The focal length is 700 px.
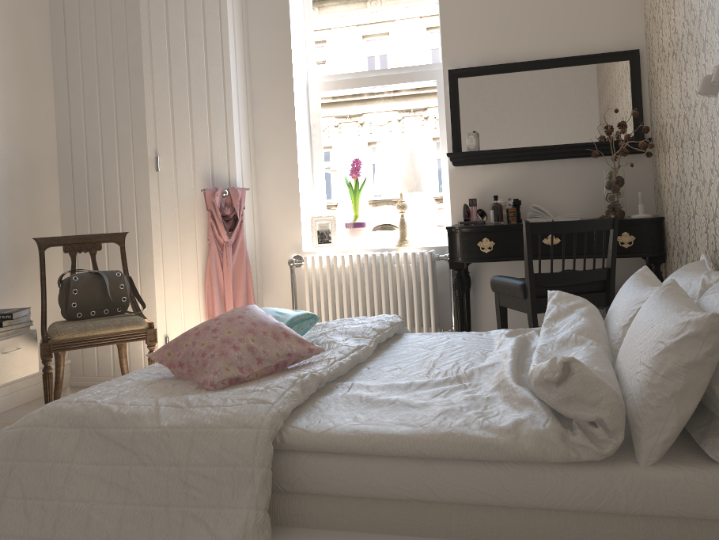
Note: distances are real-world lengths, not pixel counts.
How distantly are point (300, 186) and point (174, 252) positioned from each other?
895 mm

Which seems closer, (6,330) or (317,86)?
(6,330)

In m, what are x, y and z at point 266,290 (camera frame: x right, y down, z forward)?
(-0.59, 0.13, 4.51)

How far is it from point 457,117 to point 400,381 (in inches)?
97.2

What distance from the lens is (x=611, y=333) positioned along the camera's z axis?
6.81 feet

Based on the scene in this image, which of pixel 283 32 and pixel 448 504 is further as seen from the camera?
pixel 283 32

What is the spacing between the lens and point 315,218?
4.42 metres

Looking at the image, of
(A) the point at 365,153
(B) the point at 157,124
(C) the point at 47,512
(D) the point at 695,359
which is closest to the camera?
(D) the point at 695,359

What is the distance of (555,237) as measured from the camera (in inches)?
142

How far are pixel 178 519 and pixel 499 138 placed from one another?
119 inches

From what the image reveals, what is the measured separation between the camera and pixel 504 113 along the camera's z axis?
3969 mm

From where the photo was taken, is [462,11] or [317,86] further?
[317,86]

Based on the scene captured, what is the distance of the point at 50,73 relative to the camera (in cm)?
402

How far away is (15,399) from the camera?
379cm

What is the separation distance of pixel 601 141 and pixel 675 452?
2728 millimetres

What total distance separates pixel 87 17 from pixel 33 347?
1.90 meters

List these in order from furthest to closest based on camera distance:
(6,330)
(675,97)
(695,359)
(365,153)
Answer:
1. (365,153)
2. (6,330)
3. (675,97)
4. (695,359)

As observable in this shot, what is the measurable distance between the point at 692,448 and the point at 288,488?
0.85m

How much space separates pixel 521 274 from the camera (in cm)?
405

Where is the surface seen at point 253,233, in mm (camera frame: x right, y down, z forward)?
(-667, -228, 4393)

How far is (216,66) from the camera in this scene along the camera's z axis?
13.4ft

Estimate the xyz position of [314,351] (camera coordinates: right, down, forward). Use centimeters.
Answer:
(-13, 23, 203)

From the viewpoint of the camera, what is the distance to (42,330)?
3.37m
